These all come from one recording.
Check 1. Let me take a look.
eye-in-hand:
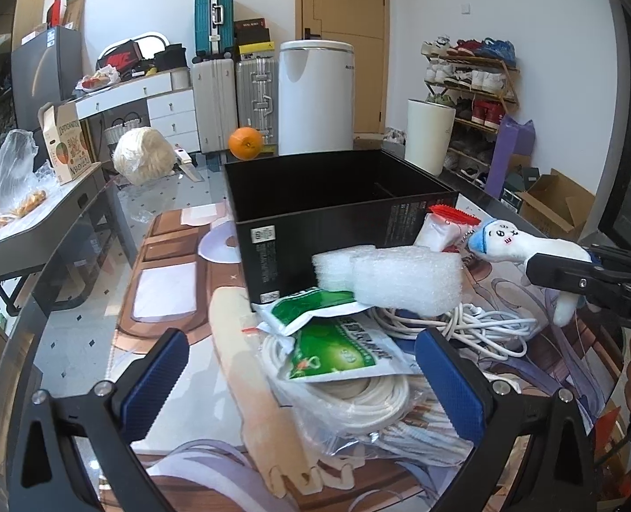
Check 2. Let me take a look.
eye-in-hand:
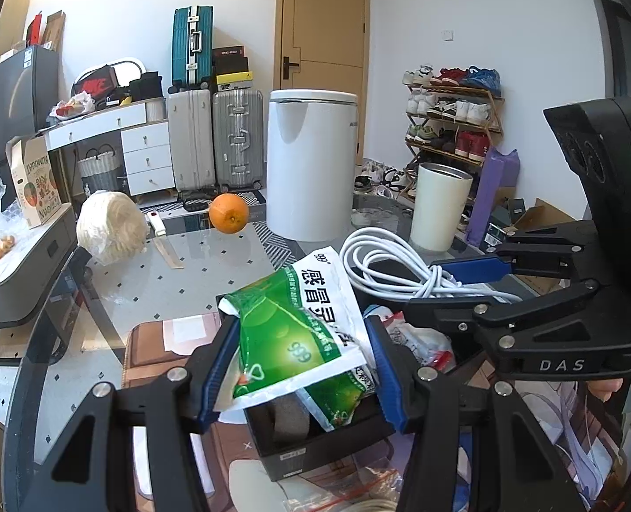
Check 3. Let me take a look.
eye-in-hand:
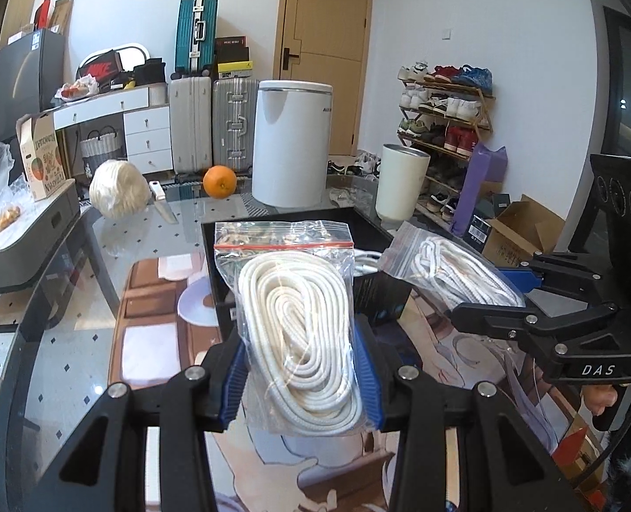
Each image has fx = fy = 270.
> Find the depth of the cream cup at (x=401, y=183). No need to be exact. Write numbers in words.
forty-two centimetres
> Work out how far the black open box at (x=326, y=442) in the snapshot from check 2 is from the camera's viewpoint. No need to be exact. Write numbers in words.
eleven centimetres
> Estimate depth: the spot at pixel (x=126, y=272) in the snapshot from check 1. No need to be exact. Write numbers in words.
twenty-two centimetres
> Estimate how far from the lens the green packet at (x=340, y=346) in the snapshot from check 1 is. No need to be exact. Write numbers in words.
twelve centimetres
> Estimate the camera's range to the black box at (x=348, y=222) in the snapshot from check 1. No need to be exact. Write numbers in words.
eighteen centimetres
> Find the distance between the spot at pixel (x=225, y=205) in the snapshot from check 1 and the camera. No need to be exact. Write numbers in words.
thirty-two centimetres
